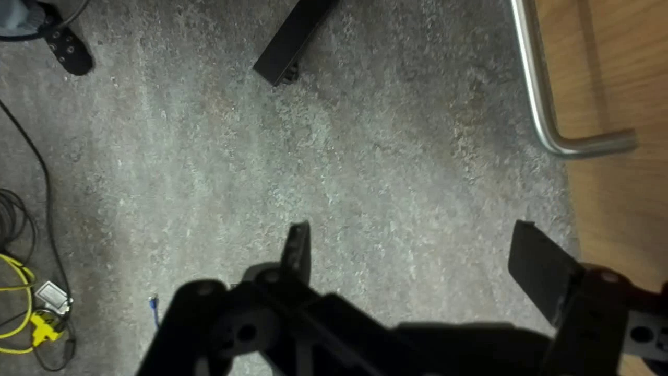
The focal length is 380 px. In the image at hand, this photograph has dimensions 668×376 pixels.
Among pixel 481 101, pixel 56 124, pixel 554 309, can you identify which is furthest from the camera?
pixel 56 124

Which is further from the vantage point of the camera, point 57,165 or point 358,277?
point 57,165

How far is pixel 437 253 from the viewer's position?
0.909 meters

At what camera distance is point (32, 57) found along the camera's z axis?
3.541 ft

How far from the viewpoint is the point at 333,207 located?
94.6cm

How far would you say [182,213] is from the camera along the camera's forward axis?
1033mm

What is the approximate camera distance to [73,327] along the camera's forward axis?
114.3cm

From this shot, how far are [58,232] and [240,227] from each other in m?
0.576

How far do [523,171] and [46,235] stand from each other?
1.314m

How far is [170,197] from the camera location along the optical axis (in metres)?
1.036

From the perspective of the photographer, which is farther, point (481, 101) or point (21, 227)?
point (21, 227)

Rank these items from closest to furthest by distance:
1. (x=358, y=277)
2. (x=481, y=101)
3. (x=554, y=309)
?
(x=554, y=309) < (x=481, y=101) < (x=358, y=277)

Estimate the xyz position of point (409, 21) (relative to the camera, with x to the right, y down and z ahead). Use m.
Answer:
(0.167, -0.378, 0.864)

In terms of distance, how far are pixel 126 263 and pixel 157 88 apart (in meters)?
0.500

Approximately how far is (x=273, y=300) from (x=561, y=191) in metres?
0.896

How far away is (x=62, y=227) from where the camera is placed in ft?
3.672

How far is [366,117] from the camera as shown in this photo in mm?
907

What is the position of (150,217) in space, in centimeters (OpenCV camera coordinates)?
(-51.0, 7.9, 105.4)

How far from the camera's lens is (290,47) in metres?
0.865

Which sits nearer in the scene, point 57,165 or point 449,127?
point 449,127

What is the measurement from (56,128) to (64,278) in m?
0.439

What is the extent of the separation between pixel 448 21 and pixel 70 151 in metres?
1.065

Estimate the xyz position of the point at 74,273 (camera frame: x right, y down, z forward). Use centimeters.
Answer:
(-76.5, 24.8, 112.4)
